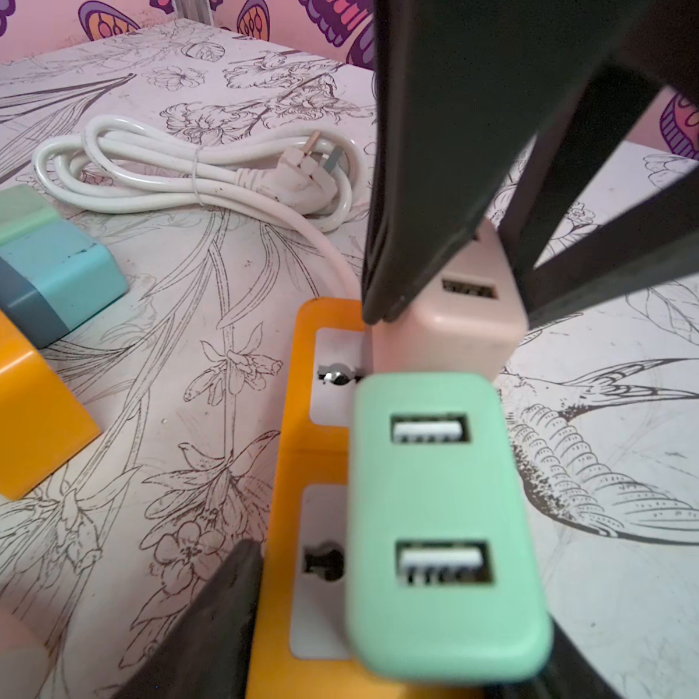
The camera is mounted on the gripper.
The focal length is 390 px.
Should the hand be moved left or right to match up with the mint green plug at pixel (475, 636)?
Right.

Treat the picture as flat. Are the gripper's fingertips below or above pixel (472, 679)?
Above.

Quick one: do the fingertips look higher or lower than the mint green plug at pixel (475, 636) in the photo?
Higher.

